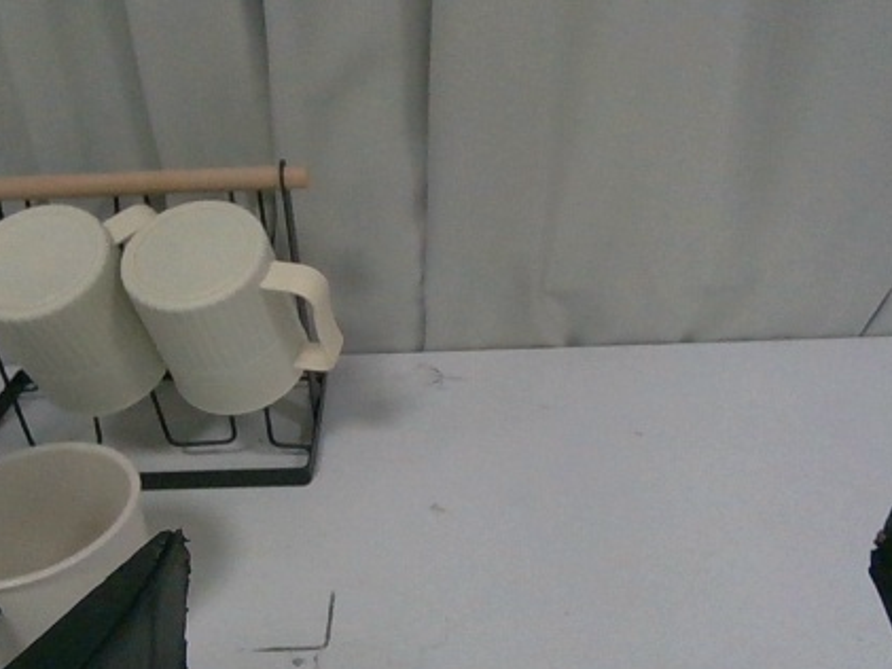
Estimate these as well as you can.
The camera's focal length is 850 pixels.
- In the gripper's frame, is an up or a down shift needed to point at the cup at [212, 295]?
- The gripper should go down.
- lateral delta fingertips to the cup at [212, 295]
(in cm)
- Roughly 11.4 centimeters left.
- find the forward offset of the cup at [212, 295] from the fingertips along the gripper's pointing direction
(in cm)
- Around 29.1 centimeters forward.
